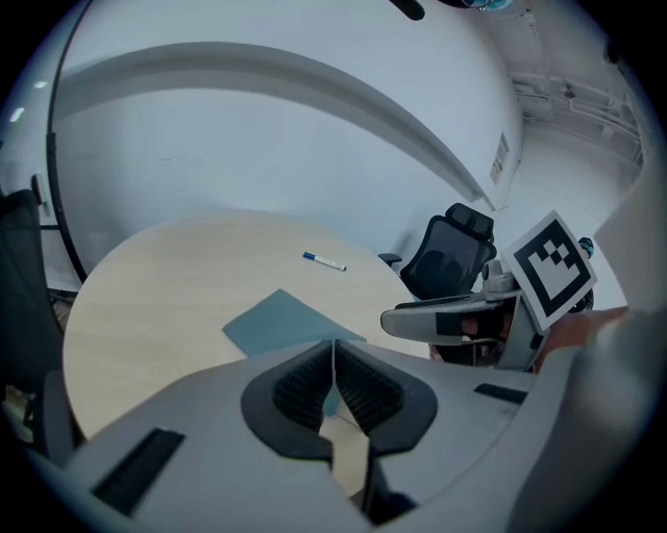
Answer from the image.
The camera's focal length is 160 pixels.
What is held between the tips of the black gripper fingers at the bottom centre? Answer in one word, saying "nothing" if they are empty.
Nothing
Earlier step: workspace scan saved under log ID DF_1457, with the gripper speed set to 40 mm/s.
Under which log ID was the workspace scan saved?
The workspace scan was saved under log ID DF_1457.
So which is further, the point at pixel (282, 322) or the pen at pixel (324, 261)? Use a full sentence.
Comparing the point at pixel (282, 322) with the pen at pixel (324, 261), the object at greater depth is the pen.
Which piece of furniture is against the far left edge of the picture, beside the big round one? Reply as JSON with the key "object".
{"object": "chair"}
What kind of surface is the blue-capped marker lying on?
It is lying on a round, light wood-coloured table.
